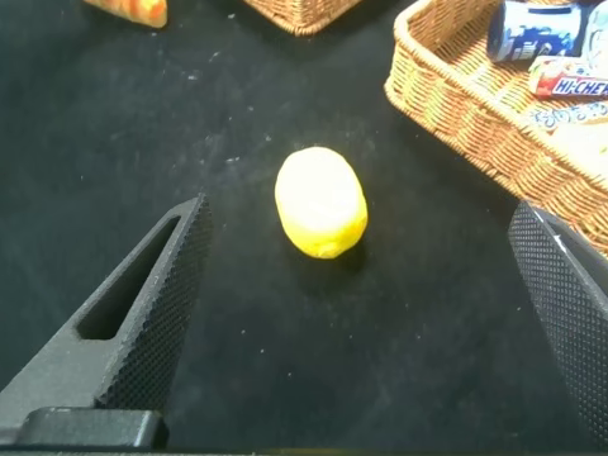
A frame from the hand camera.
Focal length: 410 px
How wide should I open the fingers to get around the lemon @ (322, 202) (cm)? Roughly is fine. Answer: 6
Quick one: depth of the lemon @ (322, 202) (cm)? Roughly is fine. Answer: 27
